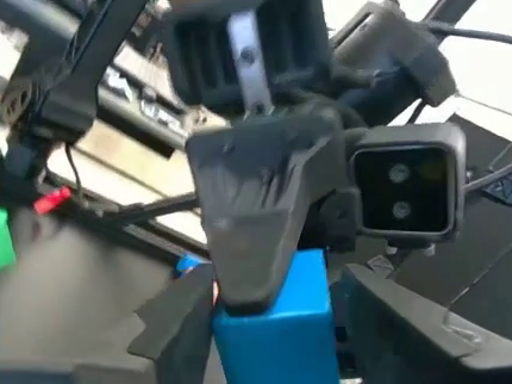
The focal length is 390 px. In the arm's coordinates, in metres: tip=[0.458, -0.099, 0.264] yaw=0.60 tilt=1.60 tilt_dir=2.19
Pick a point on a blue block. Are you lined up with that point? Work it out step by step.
Blue block: at (276, 345)
Where the gripper would land if lowered straight down: (279, 279)
Offset right in the image: about 0.003 m
Offset up in the image: about -0.019 m
Image right, in the arm's axes = (cos(yaw), sin(yaw)) = (cos(0.60), sin(0.60)) = (0.825, 0.565)
Image up, in the arm's axes = (-sin(yaw), cos(yaw)) = (-0.565, 0.825)
Move = offset right * image right + offset up * image up = 0.003 * (0.825, 0.565) + (-0.019) * (-0.565, 0.825) = (0.013, -0.014) m
New position = tip + move = (0.458, -0.099) + (0.013, -0.014) = (0.471, -0.113) m
Length of the move = sqrt(0.013^2 + (-0.014)^2) = 0.019 m
Lined up (within 0.02 m)? 0.019 < 0.02, so yes
